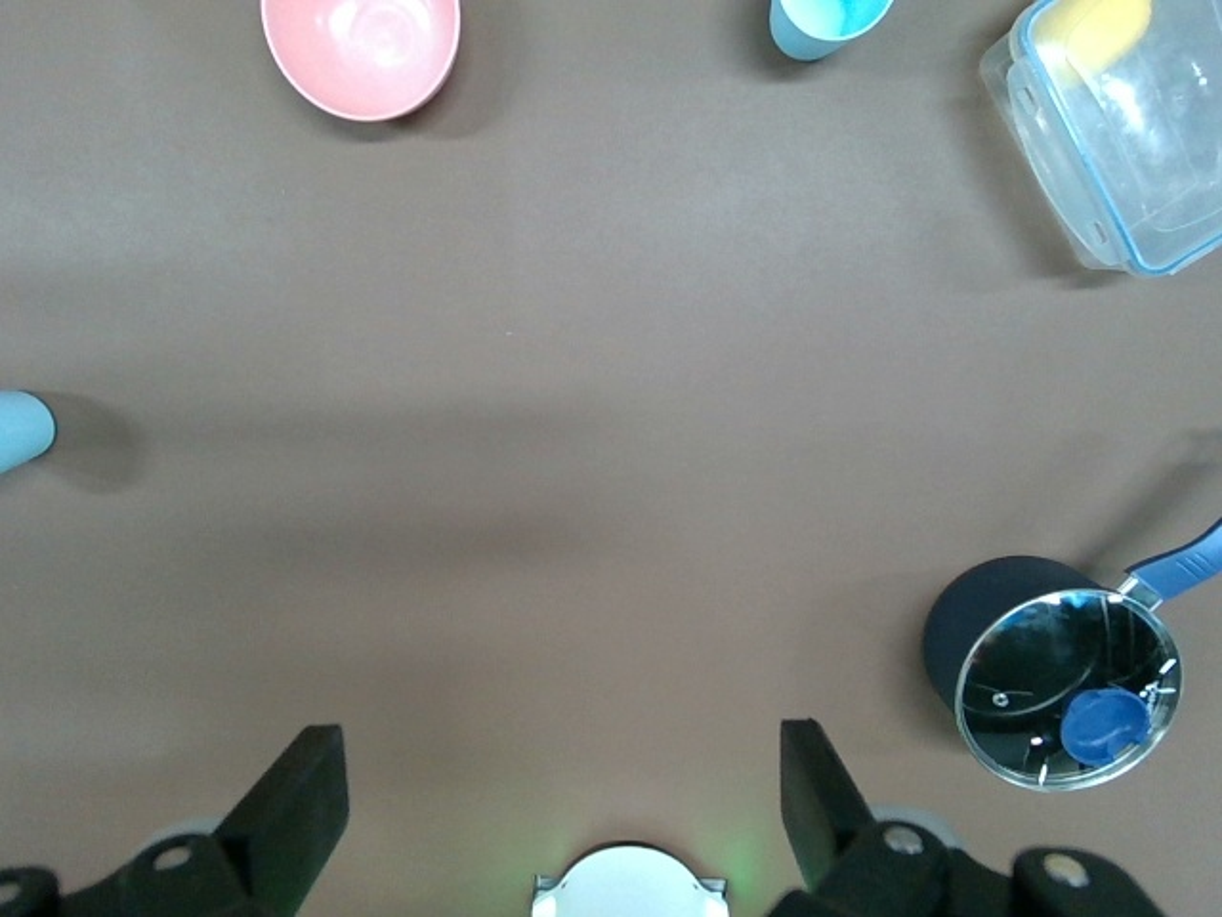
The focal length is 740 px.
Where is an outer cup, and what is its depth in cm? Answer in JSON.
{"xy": [27, 425], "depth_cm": 58.4}
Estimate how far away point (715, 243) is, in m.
0.572
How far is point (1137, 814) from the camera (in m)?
0.683
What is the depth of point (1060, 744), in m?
0.579
